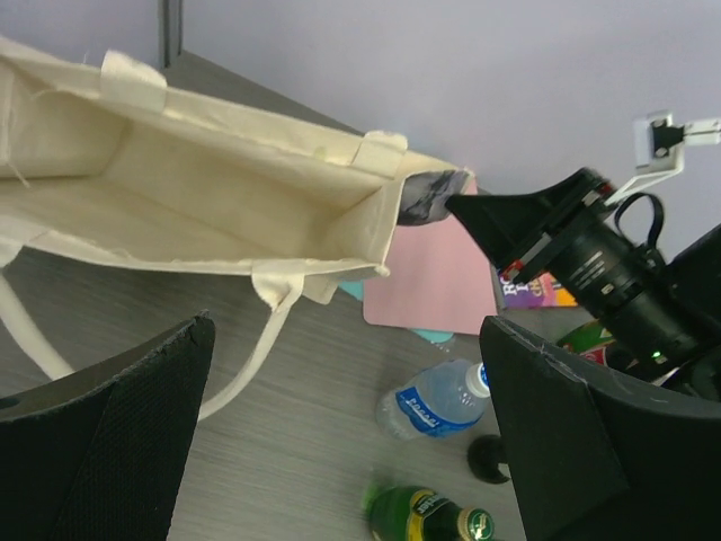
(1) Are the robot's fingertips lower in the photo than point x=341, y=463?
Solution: No.
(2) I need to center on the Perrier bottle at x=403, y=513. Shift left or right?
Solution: I'm going with right.
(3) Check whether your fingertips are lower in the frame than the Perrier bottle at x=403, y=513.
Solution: No.
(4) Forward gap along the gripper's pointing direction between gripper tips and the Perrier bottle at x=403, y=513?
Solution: 1.1 centimeters ahead.
